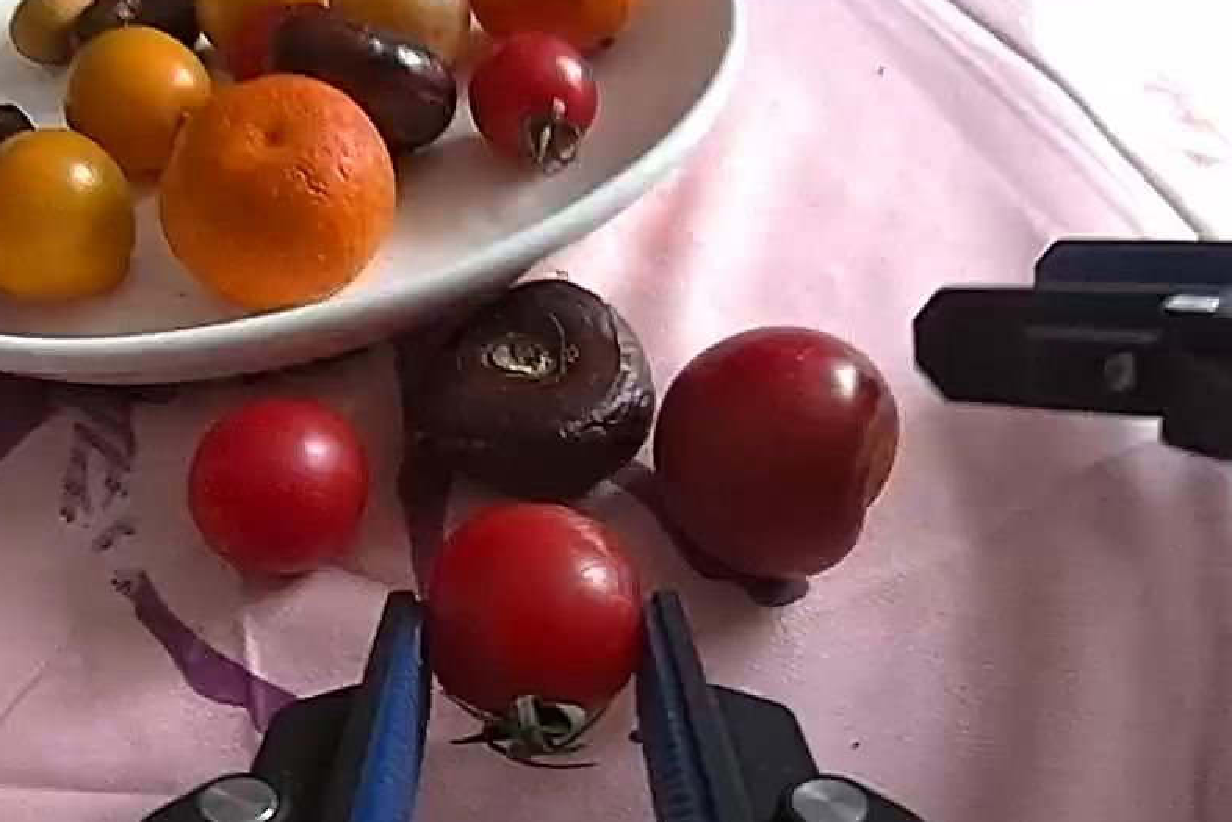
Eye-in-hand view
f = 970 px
Tap the dark brown fruit located at (539, 396) on its side farthest from the red tomato located at (277, 481). Does it scoot right or left as the camera sees it?
left
If the photo were cut vertically halfway between the dark brown fruit located at (539, 396) and the red tomato located at (277, 481), would the dark brown fruit located at (539, 396) be on the right or left piece?
right
